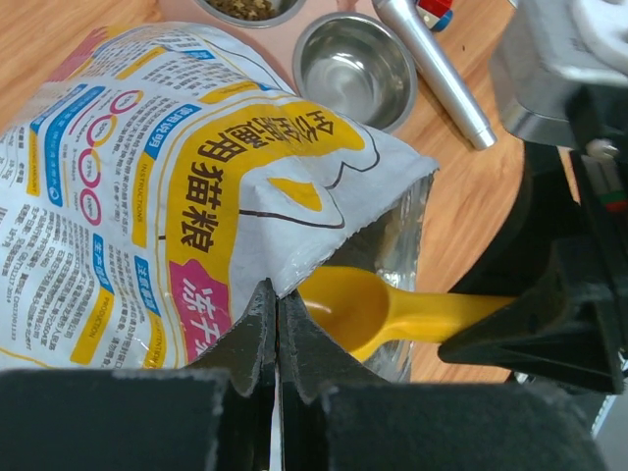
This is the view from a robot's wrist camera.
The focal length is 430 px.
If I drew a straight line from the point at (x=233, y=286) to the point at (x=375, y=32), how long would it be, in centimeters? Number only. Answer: 38.3
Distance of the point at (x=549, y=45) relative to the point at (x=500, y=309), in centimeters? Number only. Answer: 11.9
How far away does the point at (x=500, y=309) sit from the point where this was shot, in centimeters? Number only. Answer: 19.5
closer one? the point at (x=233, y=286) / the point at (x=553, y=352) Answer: point at (x=233, y=286)
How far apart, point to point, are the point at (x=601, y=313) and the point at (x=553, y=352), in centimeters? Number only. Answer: 6.4
